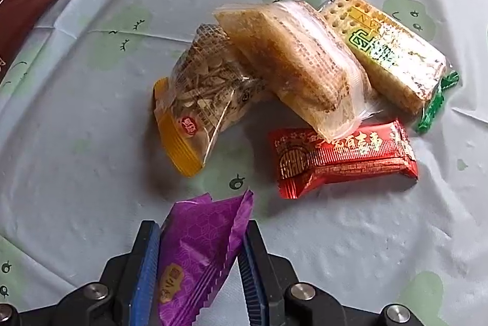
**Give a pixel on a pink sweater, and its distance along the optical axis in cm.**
no pink sweater in view

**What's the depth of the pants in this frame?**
pants not found

**How far is the wrapped cake at [299, 63] from where the picture was taken?**
13.5 centimetres

**Point to the seed packet, then give the depth in cm.**
[210, 89], 15.5 centimetres

**Give the pixel coordinates of a purple packet.**
[194, 262]

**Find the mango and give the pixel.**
not found

**Point to a red bar.**
[346, 157]

